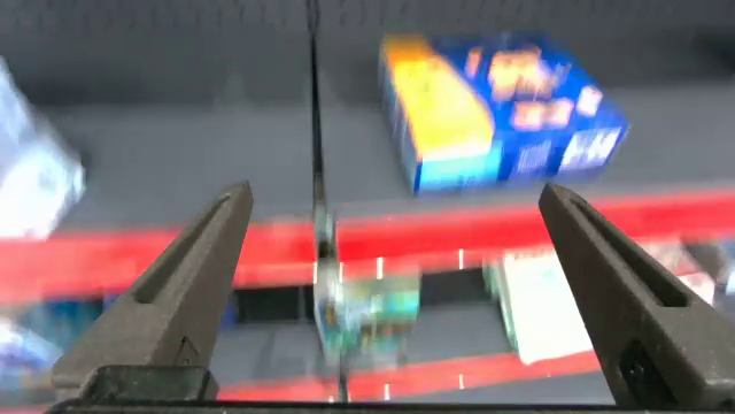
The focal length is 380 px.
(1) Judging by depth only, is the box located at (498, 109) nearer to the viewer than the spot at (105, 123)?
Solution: yep
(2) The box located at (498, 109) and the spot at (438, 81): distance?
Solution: 0.053 m or so.
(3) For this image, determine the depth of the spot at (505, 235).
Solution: 0.294 m.
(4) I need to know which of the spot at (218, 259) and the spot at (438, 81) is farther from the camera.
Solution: The spot at (438, 81), by depth.
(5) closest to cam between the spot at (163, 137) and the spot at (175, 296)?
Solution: The spot at (175, 296) is in front.
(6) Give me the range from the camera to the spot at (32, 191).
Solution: Maybe 0.248 m.
